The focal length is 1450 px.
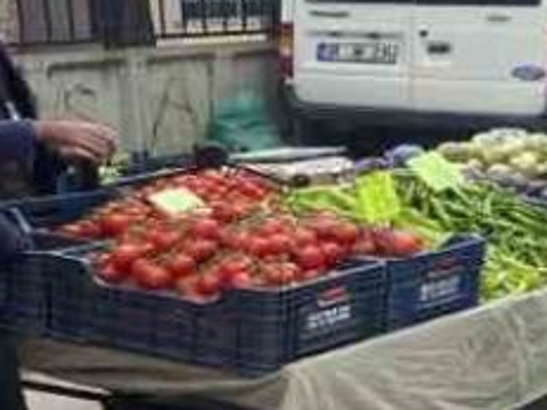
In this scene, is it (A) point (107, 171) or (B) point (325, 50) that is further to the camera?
(B) point (325, 50)

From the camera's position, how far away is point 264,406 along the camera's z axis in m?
3.87

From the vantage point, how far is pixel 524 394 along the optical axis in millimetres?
4669

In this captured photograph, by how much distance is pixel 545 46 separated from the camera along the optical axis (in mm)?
10225

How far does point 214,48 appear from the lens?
1295cm

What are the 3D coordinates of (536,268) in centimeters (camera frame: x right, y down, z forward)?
(94, 23, 512)

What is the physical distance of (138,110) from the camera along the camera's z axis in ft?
40.4

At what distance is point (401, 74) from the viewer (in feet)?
35.8

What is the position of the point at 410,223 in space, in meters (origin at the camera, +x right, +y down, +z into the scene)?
(0.49, 0.07, 5.20)

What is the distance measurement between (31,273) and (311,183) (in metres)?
1.91

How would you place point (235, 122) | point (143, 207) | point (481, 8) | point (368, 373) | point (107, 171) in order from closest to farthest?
point (368, 373) < point (143, 207) < point (107, 171) < point (481, 8) < point (235, 122)

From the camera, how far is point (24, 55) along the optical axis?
11505 mm

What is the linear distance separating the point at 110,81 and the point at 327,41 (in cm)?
194

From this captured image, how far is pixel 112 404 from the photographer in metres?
5.09

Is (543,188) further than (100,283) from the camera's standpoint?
Yes

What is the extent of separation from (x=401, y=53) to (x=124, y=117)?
2611 mm

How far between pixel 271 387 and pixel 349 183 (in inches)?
88.2

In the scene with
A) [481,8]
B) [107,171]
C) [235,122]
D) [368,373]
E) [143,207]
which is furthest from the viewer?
[235,122]

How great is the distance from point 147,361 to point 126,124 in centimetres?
827

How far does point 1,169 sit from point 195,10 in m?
8.73

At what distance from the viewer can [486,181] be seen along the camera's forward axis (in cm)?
677

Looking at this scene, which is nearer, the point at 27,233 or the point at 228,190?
the point at 27,233

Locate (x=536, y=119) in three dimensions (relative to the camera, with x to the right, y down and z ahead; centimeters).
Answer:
(190, -62, 1040)
